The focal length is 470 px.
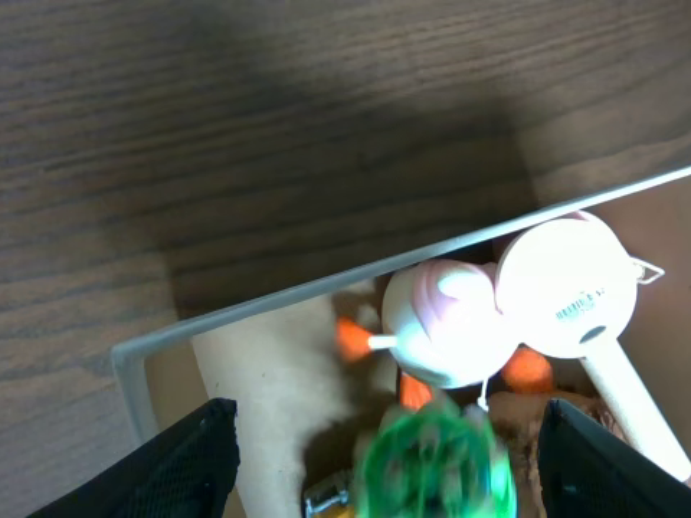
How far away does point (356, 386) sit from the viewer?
0.211 metres

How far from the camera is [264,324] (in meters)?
0.205

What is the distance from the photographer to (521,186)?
0.781ft

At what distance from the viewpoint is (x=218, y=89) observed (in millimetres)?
211

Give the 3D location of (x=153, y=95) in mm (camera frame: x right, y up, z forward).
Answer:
(-82, 70, 205)

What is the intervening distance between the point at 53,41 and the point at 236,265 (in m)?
0.117

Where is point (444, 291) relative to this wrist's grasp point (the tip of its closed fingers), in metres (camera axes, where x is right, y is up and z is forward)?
(0.029, 0.022, 0.068)

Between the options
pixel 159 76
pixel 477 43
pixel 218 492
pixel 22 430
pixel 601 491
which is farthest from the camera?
pixel 477 43

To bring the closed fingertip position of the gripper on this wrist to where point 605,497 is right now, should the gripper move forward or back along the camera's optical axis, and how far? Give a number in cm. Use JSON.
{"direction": "back", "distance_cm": 3.0}

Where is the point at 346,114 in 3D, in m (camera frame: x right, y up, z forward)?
(0.001, 0.068, 0.222)

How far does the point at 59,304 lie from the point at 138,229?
4.1 centimetres

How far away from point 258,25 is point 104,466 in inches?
7.83

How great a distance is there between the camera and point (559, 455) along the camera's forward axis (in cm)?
8.1

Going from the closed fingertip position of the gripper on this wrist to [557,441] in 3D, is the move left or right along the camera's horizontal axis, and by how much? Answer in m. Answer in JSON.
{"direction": "right", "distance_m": 0.032}

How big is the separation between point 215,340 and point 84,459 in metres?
0.066

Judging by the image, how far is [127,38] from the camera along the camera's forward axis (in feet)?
0.673

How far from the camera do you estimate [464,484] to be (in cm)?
13.6

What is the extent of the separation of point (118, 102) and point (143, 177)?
0.033 meters

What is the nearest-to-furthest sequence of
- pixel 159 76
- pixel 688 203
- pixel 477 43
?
pixel 688 203 → pixel 159 76 → pixel 477 43

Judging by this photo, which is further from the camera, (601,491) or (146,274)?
(146,274)

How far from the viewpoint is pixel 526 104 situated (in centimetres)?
24.3

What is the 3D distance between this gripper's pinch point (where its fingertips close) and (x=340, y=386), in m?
0.117

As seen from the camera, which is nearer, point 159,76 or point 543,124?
point 159,76

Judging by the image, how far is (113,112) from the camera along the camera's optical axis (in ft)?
0.660

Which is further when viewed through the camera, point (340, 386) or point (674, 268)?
point (340, 386)

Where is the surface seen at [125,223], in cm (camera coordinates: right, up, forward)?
(-9.0, 1.4, 19.9)
